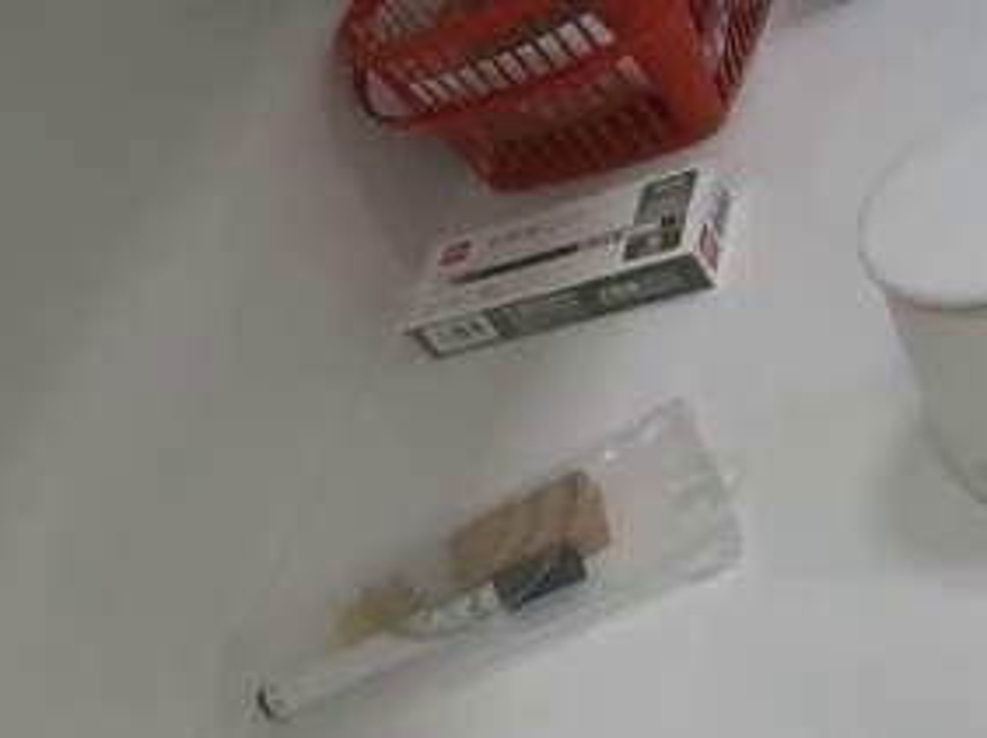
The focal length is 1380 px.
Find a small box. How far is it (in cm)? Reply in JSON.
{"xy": [631, 243], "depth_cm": 58.1}
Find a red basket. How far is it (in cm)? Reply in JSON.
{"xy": [610, 64], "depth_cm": 60.0}
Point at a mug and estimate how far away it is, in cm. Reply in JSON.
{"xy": [981, 222], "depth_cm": 36.3}
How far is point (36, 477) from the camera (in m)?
0.543
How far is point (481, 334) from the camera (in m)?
0.632
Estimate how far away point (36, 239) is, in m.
0.552
